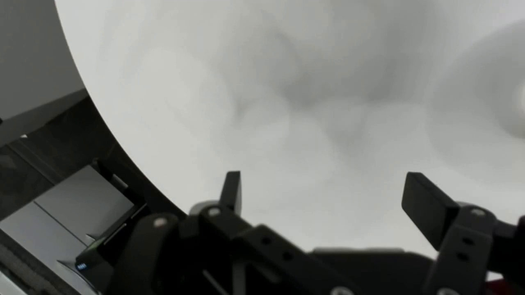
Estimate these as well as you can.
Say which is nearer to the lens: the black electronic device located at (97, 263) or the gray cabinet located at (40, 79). The gray cabinet
